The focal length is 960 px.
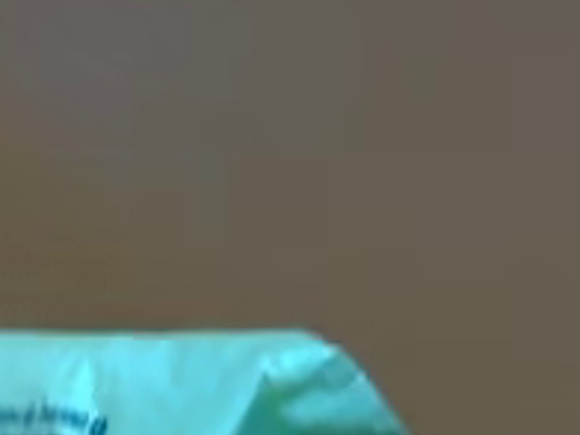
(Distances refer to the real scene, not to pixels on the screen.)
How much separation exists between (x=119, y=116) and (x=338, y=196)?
75mm

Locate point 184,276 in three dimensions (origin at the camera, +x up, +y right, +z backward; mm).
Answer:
(-21, -39, -347)

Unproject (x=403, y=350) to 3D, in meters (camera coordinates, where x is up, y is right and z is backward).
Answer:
(-0.049, 0.040, -0.360)

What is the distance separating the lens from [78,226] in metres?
0.336

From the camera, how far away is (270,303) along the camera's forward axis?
35.1cm

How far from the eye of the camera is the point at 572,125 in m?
0.296

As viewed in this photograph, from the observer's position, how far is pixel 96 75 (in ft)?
0.976

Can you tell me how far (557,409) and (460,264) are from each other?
0.080 meters

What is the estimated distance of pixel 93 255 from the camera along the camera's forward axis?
1.130 ft

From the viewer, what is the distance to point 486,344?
0.354m

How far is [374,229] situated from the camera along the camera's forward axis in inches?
12.81

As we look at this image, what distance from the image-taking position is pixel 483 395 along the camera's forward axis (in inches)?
14.58

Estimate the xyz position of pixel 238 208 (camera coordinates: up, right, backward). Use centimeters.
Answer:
(0.3, -1.8, -32.5)

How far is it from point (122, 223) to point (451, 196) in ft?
0.360

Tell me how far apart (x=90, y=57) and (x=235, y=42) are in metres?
0.045

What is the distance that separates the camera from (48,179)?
0.324m
